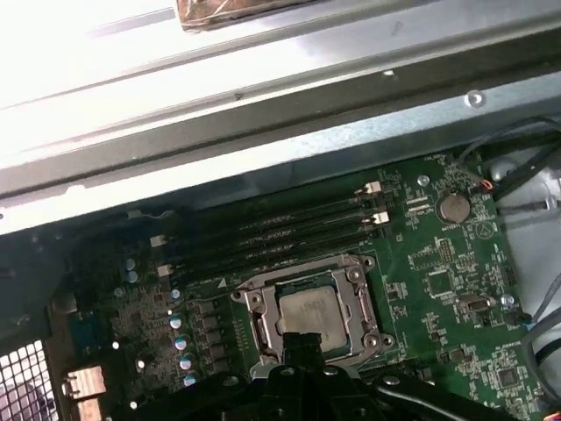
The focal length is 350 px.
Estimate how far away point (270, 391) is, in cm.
9.9
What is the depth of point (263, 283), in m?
0.242
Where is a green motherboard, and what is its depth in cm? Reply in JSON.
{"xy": [396, 240], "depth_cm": 24.2}
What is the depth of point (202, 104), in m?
0.275
